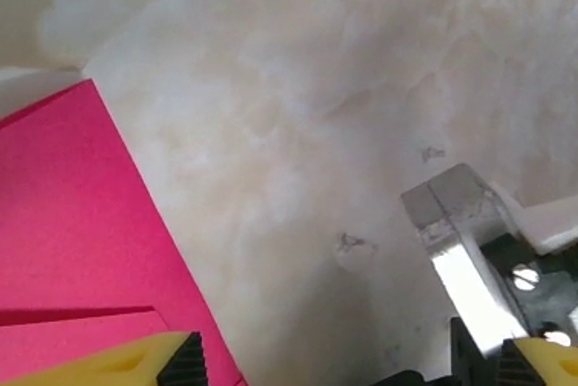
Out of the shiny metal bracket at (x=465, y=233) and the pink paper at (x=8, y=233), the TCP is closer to the shiny metal bracket.
